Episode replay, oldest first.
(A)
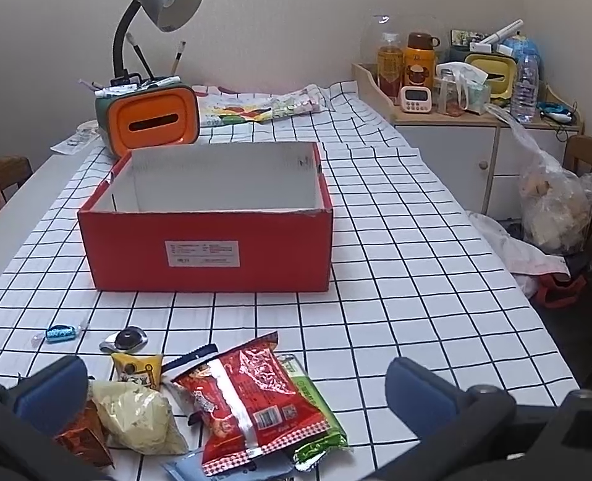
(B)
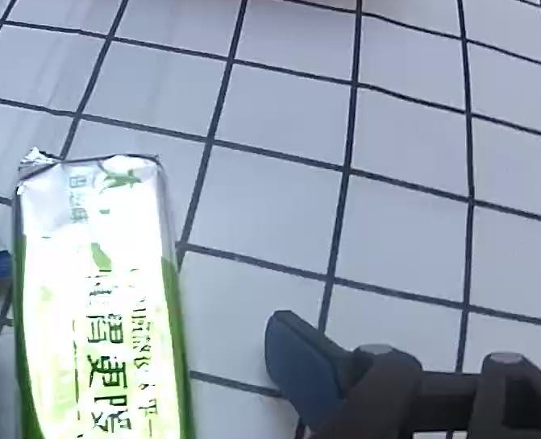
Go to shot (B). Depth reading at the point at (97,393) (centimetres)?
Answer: 14.4
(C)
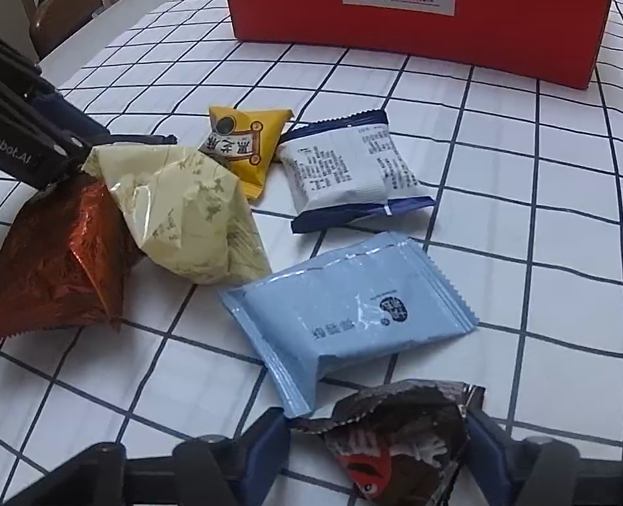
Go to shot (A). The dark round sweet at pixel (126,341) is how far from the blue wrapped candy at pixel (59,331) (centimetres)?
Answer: 8.2
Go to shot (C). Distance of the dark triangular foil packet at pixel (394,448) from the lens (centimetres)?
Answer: 12.5
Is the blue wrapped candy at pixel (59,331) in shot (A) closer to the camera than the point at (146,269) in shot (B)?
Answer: No
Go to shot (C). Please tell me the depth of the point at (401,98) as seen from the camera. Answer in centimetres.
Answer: 29.5
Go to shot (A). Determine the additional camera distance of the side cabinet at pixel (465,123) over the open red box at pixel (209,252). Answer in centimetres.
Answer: 56.4
